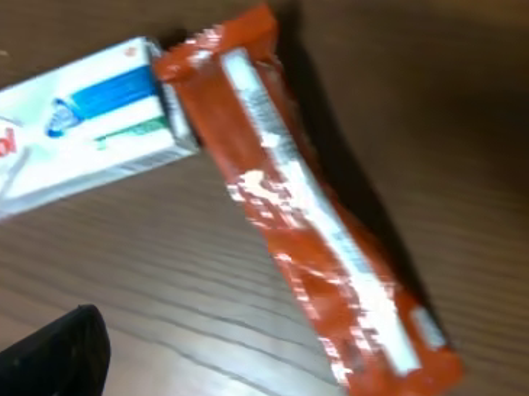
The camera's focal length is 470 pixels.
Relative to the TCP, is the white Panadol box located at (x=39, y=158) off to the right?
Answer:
no
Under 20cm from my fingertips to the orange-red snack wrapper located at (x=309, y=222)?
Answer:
yes
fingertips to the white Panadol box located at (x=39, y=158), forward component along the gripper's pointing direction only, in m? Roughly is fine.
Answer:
0.11
